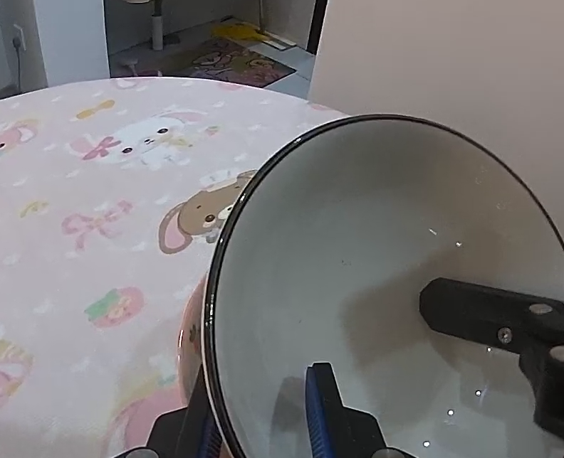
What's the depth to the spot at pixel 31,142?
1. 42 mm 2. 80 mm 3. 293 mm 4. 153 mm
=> 3. 293 mm
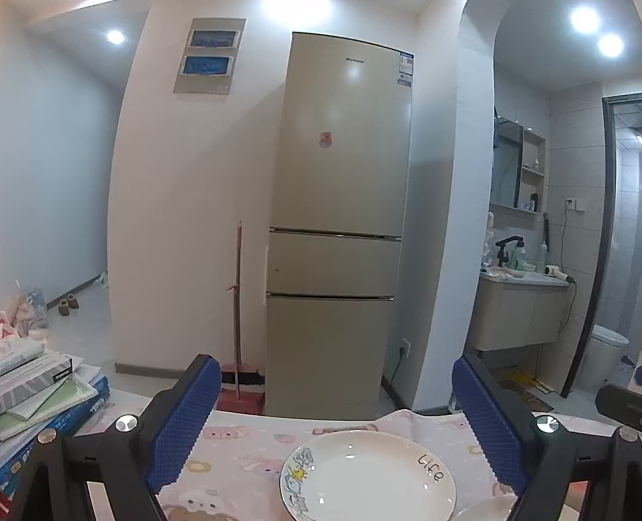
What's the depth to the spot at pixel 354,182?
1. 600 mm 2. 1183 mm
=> 2. 1183 mm
